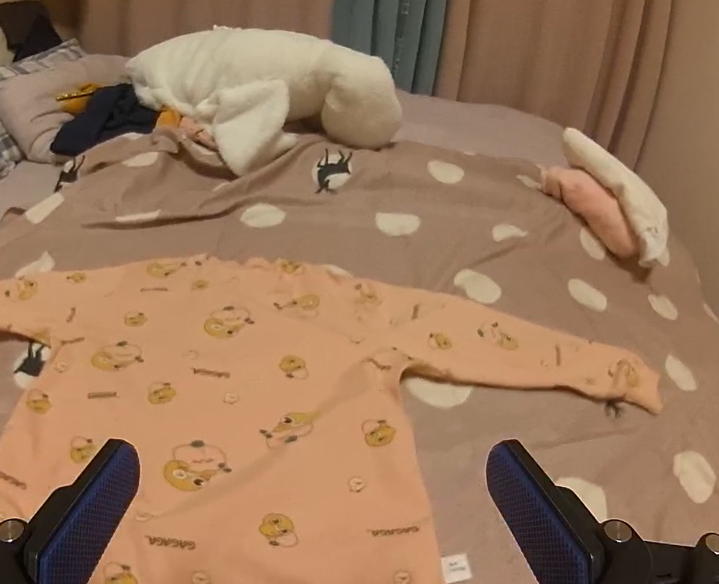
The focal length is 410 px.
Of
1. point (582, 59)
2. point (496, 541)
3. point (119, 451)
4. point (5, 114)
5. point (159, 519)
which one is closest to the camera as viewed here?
point (119, 451)

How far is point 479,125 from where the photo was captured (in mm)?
1052

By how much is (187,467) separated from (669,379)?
565 millimetres

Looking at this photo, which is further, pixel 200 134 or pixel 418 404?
pixel 200 134

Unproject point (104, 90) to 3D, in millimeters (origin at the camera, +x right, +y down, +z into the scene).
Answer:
(-522, -443, 680)

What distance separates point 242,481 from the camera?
0.848 ft

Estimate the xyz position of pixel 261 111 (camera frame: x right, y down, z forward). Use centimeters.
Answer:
(-16.0, -31.0, 64.5)

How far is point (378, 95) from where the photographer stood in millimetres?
647

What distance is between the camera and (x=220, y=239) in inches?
20.85

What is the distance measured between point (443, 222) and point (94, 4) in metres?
1.584

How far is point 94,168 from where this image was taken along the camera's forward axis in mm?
595

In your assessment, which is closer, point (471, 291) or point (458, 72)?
point (471, 291)

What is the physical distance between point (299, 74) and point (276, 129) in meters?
0.112

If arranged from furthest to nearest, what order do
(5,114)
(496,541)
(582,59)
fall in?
(582,59) > (5,114) > (496,541)

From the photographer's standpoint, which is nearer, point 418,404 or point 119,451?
point 119,451

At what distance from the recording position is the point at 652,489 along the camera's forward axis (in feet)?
0.956

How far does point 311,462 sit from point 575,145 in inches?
28.30

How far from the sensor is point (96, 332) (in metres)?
0.343

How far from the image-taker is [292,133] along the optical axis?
71.9cm

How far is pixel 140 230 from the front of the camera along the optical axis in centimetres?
52.1

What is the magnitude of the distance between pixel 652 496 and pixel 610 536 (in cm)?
35.0

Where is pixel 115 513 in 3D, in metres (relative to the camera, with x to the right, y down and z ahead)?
(-0.059, 0.054, 0.078)

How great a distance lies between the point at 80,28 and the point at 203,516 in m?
1.792
